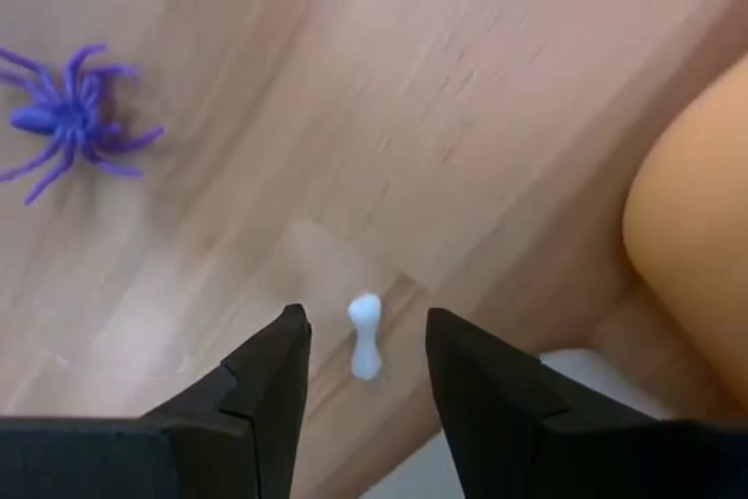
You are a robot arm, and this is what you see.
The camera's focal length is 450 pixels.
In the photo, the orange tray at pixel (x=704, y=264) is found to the right of the gripper.
